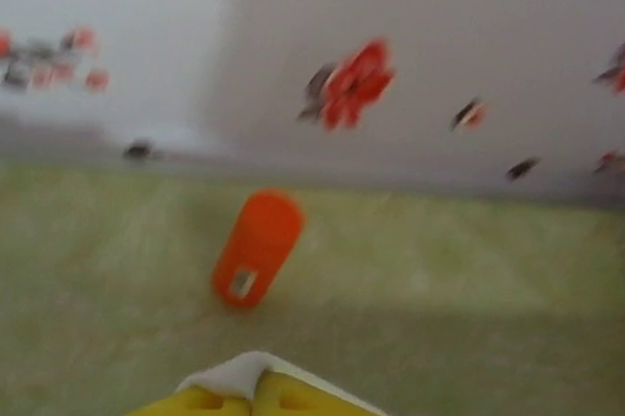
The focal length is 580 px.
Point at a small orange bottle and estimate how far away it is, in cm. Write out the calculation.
Position in the image: (267, 226)
Edge pixels: (230, 237), (284, 262)
Size in the image = √((284 − 230)² + (262 − 237)²) = 60 px
Physical size ≈ 4.8 cm
Depth = focal length × physical size ÷ size in the image = 580 × 4.8 ÷ 60 = 46.4 cm
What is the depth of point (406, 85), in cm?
59.9
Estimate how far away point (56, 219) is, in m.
0.525
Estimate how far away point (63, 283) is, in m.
0.486
